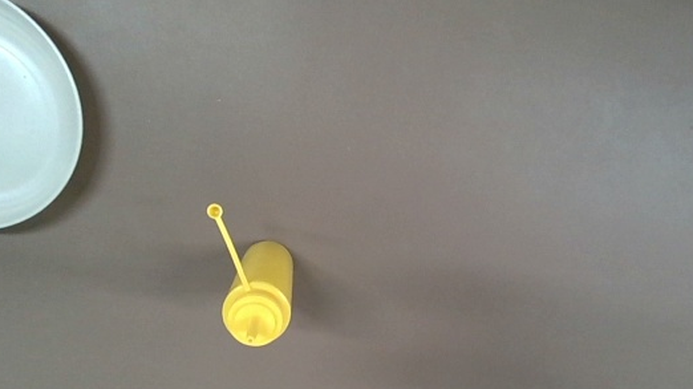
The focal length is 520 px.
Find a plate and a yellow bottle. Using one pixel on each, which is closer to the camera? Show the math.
Plate: pixel (9, 96), depth ≈ 43.3 cm
Yellow bottle: pixel (256, 304), depth ≈ 35.2 cm
Compare the depths: 35.2 < 43.3
Closer to the camera: yellow bottle
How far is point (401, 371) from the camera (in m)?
0.536
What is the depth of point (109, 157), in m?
0.458
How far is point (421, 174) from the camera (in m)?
0.486
